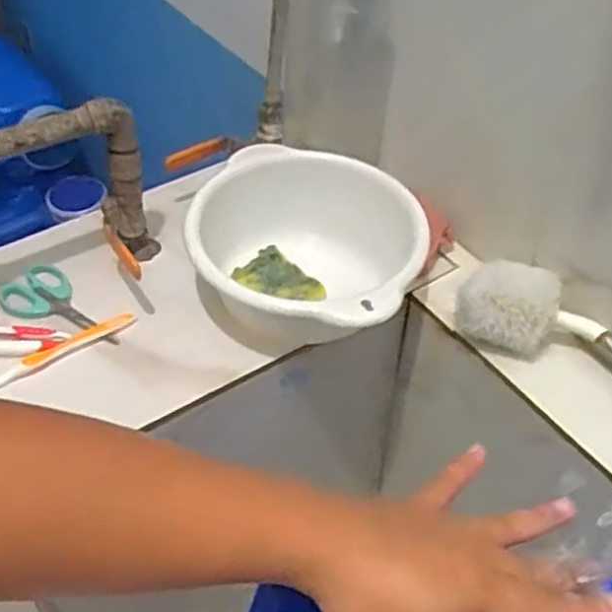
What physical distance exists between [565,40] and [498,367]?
277 mm

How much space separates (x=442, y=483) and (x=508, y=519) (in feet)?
0.14

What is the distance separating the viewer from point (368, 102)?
2.482ft

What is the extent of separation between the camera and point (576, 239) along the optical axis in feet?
2.05

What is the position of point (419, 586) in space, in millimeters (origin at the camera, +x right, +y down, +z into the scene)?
(55, 136, 365)

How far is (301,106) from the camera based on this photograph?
30.92 inches

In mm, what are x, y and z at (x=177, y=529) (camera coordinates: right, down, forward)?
(-55, 96, 320)

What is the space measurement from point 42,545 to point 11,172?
1.31 meters

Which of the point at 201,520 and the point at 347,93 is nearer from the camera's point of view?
the point at 201,520

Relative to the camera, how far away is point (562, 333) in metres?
0.68

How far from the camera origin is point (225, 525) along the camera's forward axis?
32.9cm

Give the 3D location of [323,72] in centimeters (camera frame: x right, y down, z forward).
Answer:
(1.6, -22.4, 75.2)

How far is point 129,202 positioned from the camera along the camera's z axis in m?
0.69

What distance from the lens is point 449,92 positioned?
719 mm

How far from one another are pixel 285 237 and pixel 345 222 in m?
0.07

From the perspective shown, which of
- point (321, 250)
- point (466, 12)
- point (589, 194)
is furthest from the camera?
point (321, 250)

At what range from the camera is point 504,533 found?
0.43 m

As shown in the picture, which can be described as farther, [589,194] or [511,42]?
[511,42]

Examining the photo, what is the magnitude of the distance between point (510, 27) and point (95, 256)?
42.7 centimetres

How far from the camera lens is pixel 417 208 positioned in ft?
2.17

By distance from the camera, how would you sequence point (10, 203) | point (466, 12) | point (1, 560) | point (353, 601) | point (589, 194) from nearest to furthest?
point (1, 560) → point (353, 601) → point (589, 194) → point (466, 12) → point (10, 203)

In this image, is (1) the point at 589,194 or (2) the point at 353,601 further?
(1) the point at 589,194

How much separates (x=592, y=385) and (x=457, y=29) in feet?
1.07
